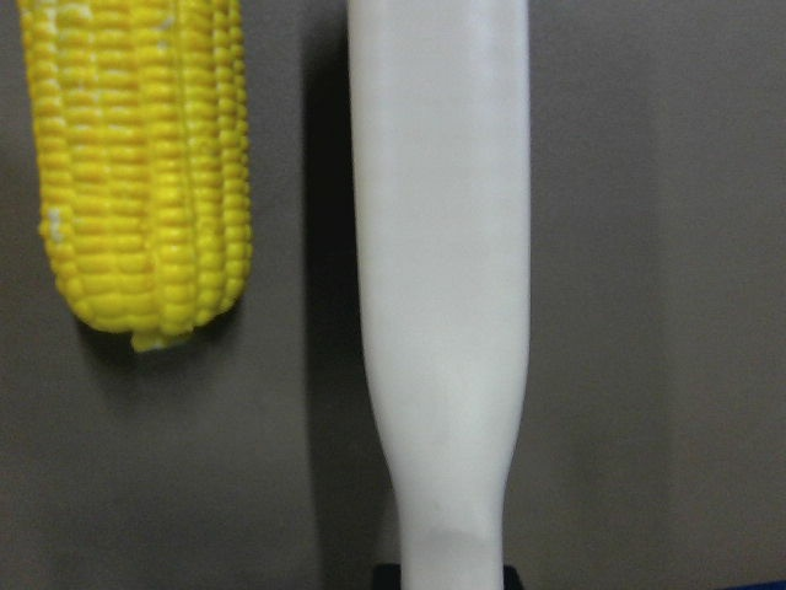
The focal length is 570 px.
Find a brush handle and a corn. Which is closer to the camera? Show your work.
Brush handle: at (437, 66), depth: about 10.4 cm
Corn: at (138, 82), depth: about 13.0 cm
Comparison: 10.4 < 13.0
Answer: brush handle
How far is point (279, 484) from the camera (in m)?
0.208
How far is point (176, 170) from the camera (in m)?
0.136
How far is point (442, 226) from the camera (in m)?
0.108
